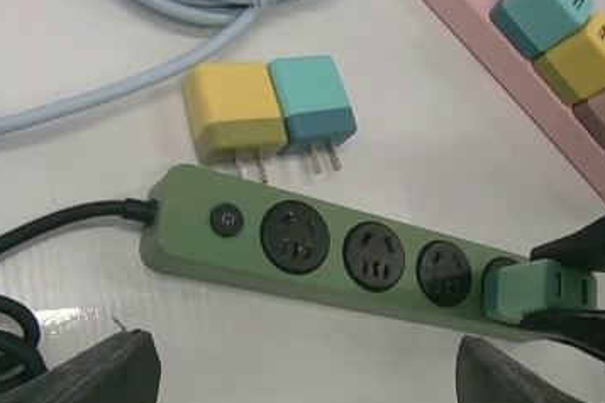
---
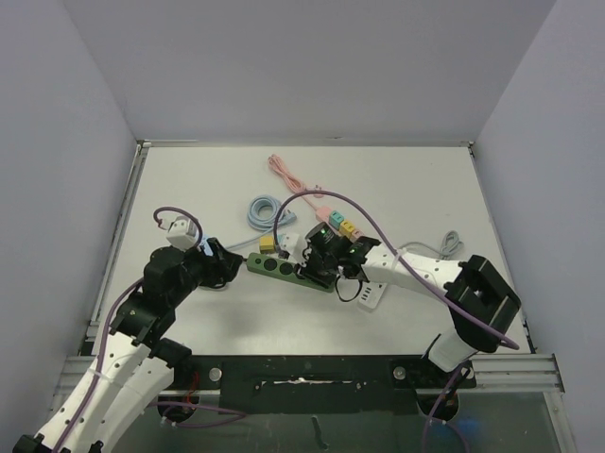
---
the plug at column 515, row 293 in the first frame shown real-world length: 5.8 centimeters.
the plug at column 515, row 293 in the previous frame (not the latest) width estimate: 2.5 centimeters.
